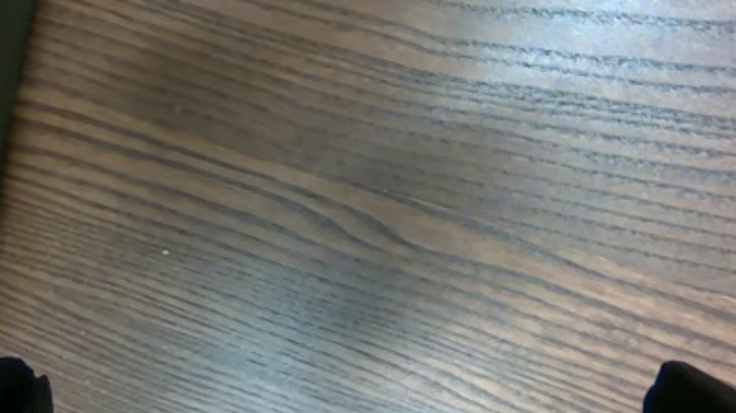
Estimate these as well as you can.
The camera is separated from the point at x=147, y=276 by 20.8 cm.
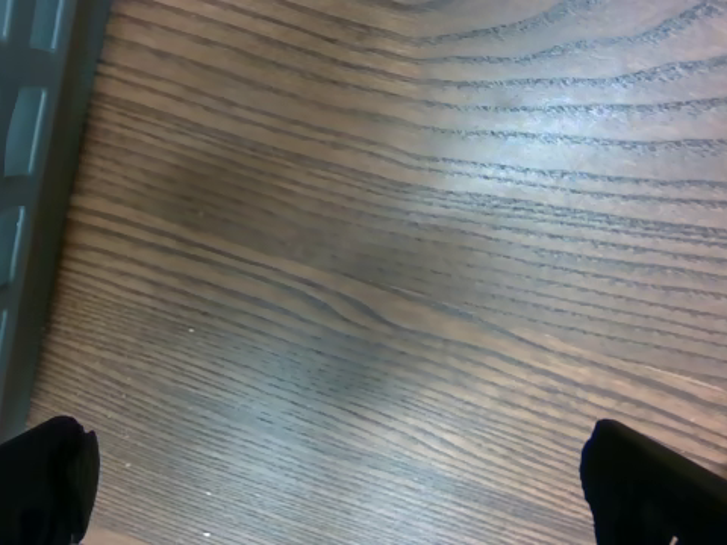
The camera is separated from the point at x=571, y=120 by 17.6 cm.
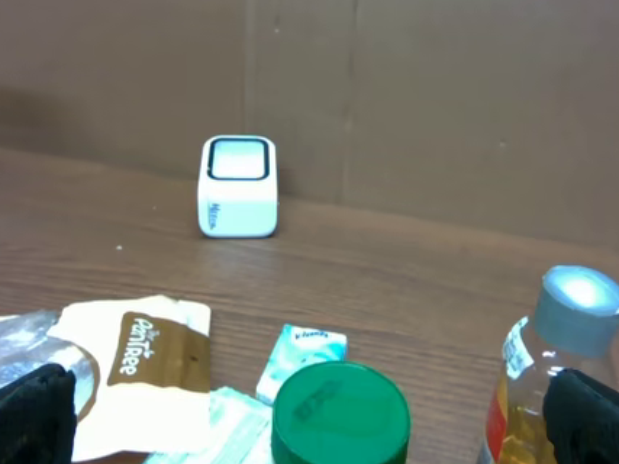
The camera is separated from the point at x=609, y=77 by 48.6 cm.
